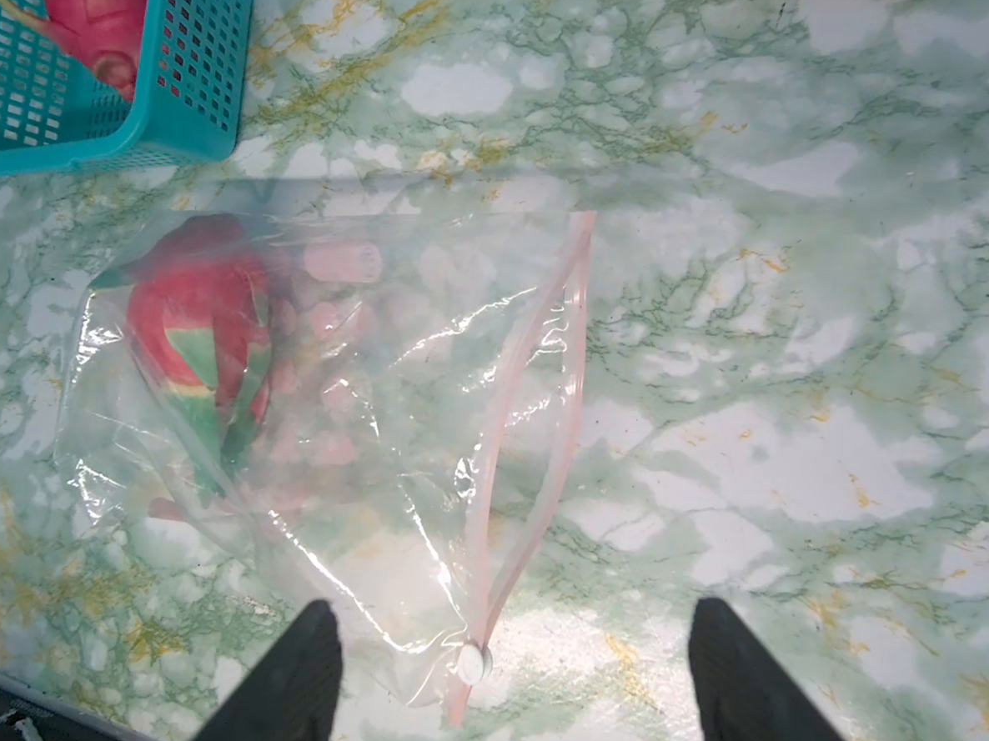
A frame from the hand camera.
(1) With a left-right mirroring error, which side of the gripper would the red-and-green dragon fruit seen at <199, 293> show up on in the camera image, left or right?
Solution: Right
(2) Would nudging the red-and-green dragon fruit seen at <199, 293> leftward in the camera's view give it more room from the pale pink zip strip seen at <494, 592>?
Solution: Yes
